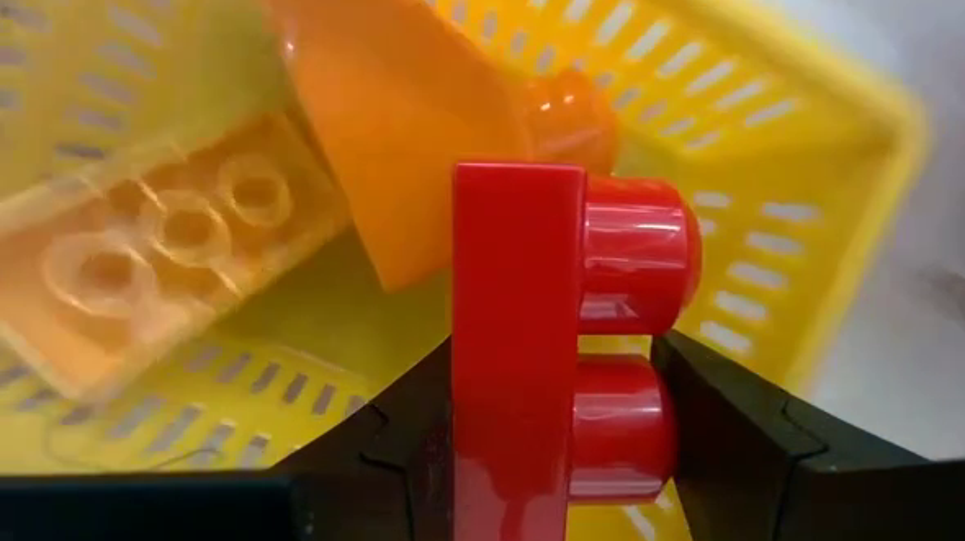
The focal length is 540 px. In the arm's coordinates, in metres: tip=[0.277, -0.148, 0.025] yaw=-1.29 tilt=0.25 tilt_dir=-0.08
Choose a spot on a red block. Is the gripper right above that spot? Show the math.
Red block: at (556, 357)
Going straight down, the gripper lands at: (572, 362)
Offset right in the image ≈ -0.009 m
Offset up in the image ≈ 0.010 m
Image right, in the arm's axes = (cos(yaw), sin(yaw)) = (cos(-1.29), sin(-1.29)) = (0.277, -0.961)
Image up, in the arm's axes = (-sin(yaw), cos(yaw)) = (0.961, 0.277)
Move = offset right · image right + offset up · image up = -0.009 · (0.277, -0.961) + 0.010 · (0.961, 0.277) = (0.007, 0.011) m
New position = tip + move = (0.277, -0.148) + (0.007, 0.011) = (0.284, -0.137) m
Length of the move = √(0.007² + 0.011²) = 0.013 m
Lined up (within 0.02 m)? 0.013 < 0.02, so yes
